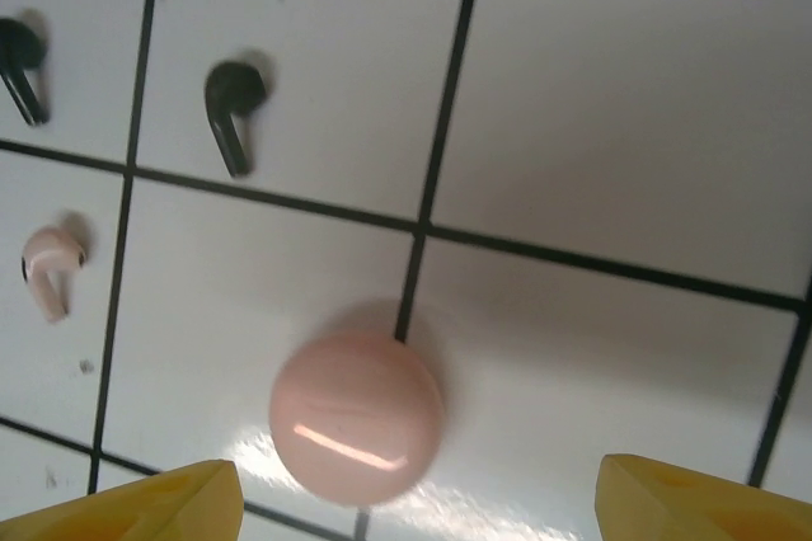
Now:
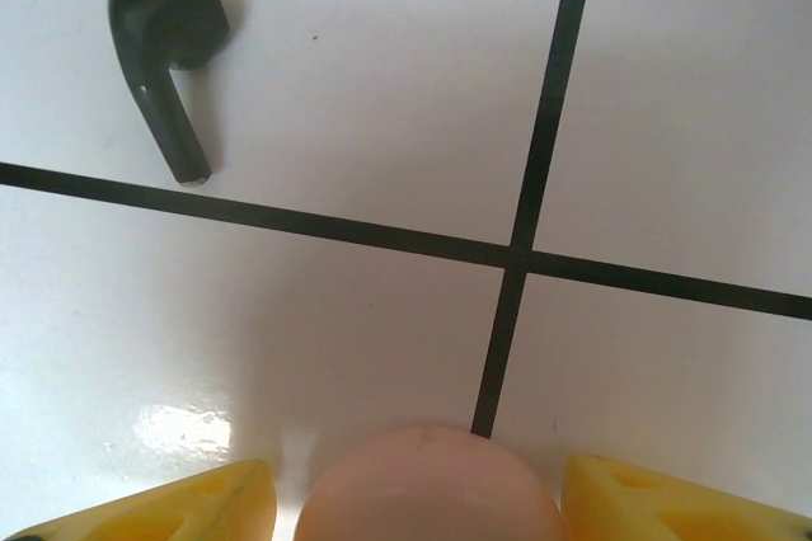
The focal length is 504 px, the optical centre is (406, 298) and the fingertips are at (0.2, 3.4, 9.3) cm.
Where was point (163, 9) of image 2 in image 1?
[230, 86]
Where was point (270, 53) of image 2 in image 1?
[285, 109]
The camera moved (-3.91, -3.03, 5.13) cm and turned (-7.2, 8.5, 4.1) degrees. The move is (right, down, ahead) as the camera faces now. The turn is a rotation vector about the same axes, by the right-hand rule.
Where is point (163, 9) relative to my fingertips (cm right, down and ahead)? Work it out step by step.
Match in image 1: (230, 86)
Lens distortion: small
With the camera's turn undone = (230, 86) rotated by (7.2, -8.5, -4.1) degrees = (106, 6)
Shift in x = 106 − 163 = -57 px
Pixels from centre = 106 − 406 = -300 px
Depth = (focal length × move right − pixels from centre × move ahead) / shift = (504 × (-3.91) − (-300) × 5.13) / (-57) = (-1970.64 − (-1539)) / (-57) = -431.64 / (-57) = 7.6 cm
Right of the camera = (x − centre x) × depth / focal length = (163 − 406) × 7.6 / 504 = -3.7 cm
Down from the camera = (y − centre y) × depth / focal length = (9 − 298) × 7.6 / 504 = -4.4 cm
From the fingertips = (right, down, depth) − fingertips = (-3.7, -4.4, 7.6) − (0.2, 3.4, 9.3) = (-3.9, -7.8, -1.7) cm
Between the fingers? no
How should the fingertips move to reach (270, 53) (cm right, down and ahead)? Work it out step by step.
Match in image 1: (285, 109)
Lens distortion: small
With the camera's turn undone = (285, 109) rotated by (7.2, -8.5, -4.1) degrees = (175, 34)
Shift in x = 175 − 270 = -95 px
Pixels from centre = 175 − 406 = -231 px
Depth = (focal length × move right − pixels from centre × move ahead) / shift = (504 × (-3.91) − (-231) × 5.13) / (-95) = (-1970.64 − (-1185.03)) / (-95) = -785.61 / (-95) = 8.3 cm
Right of the camera = (x − centre x) × depth / focal length = (270 − 406) × 8.3 / 504 = -2.2 cm
Down from the camera = (y − centre y) × depth / focal length = (53 − 298) × 8.3 / 504 = -4.0 cm
From the fingertips = (right, down, depth) − fingertips = (-2.2, -4.0, 8.3) − (0.2, 3.4, 9.3) = (-2.4, -7.4, -1.0) cm
Between the fingers? no
